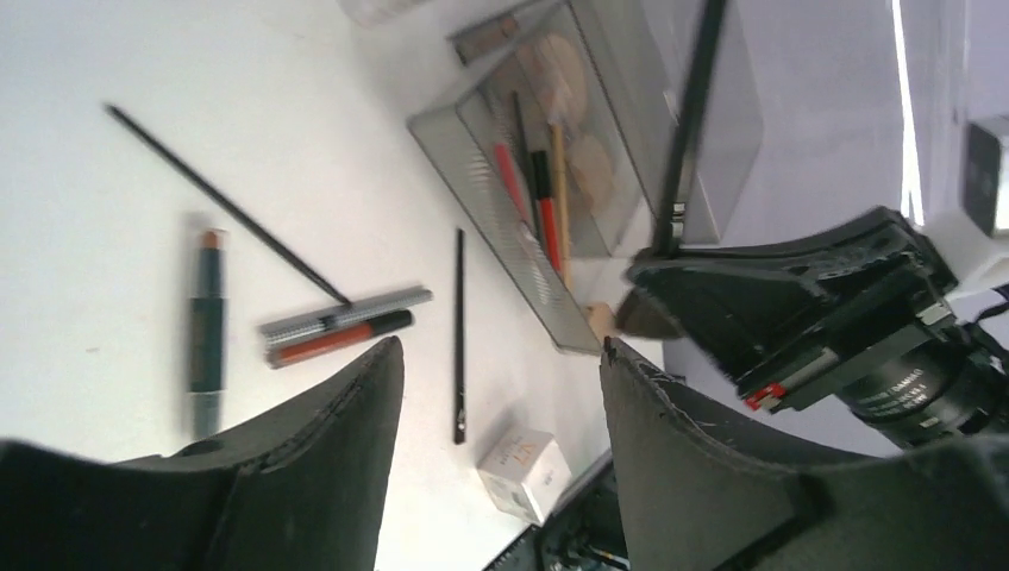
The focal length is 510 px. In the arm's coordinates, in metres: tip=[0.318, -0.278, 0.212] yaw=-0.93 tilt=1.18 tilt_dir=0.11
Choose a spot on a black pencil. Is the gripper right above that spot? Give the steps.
Black pencil: at (113, 110)
Going straight down, the gripper lands at: (226, 332)
Error right in the image ≈ -0.049 m
Error up in the image ≈ 0.108 m
Image right, in the arm's axes = (cos(yaw), sin(yaw)) = (cos(-0.93), sin(-0.93)) = (0.598, -0.802)
Image up, in the arm's axes = (-sin(yaw), cos(yaw)) = (0.802, 0.598)
Move = error right × image right + error up × image up = -0.049 × (0.598, -0.802) + 0.108 × (0.802, 0.598) = (0.057, 0.104) m
New position = tip + move = (0.318, -0.278) + (0.057, 0.104) = (0.375, -0.174) m
Length of the move = √(0.057² + 0.104²) = 0.119 m
Lined up (within 0.02 m)? 0.119 ≥ 0.02, so no
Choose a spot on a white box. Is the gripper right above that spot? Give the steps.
White box: at (524, 469)
Going straight down, the gripper lands at: (226, 332)
Error right in the image ≈ 0.226 m
Error up in the image ≈ -0.121 m
Image right, in the arm's axes = (cos(yaw), sin(yaw)) = (cos(-0.93), sin(-0.93)) = (0.598, -0.802)
Image up, in the arm's axes = (-sin(yaw), cos(yaw)) = (0.802, 0.598)
Move = error right × image right + error up × image up = 0.226 × (0.598, -0.802) + (-0.121) × (0.802, 0.598) = (0.038, -0.254) m
New position = tip + move = (0.318, -0.278) + (0.038, -0.254) = (0.356, -0.532) m
Length of the move = √(0.038² + (-0.254)²) = 0.257 m
Lined up (within 0.02 m)? 0.257 ≥ 0.02, so no
